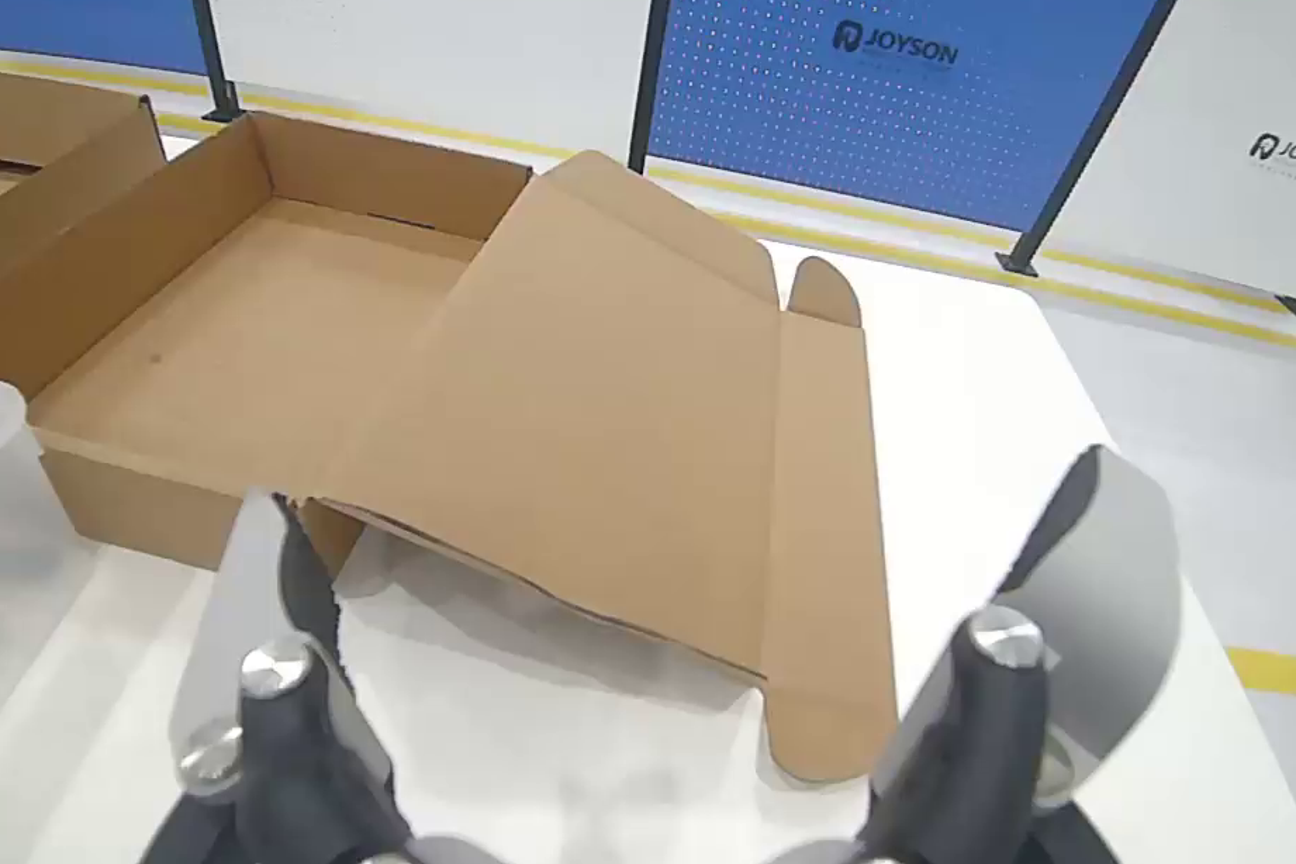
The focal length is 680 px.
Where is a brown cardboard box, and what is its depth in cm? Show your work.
Position in the image: (564, 379)
Opposite edges: (41, 241), (879, 527)
Size in the image = sqrt((879 - 41)^2 + (527 - 241)^2) = 885 px
Real size ≈ 48.1 cm
Distance = focal length * real size / size in the image = 680 * 48.1 / 885 = 37.0 cm
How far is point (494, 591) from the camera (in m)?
0.32
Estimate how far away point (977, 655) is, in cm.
7.4
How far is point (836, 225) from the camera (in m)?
2.42
